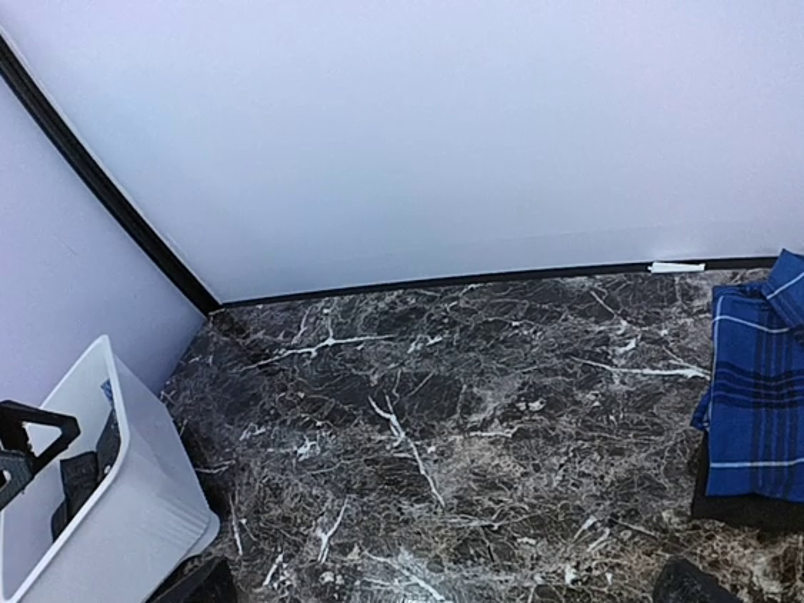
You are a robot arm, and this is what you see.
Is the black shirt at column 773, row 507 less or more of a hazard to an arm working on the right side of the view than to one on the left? More.
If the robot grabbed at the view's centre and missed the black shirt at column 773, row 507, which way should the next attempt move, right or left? Right.
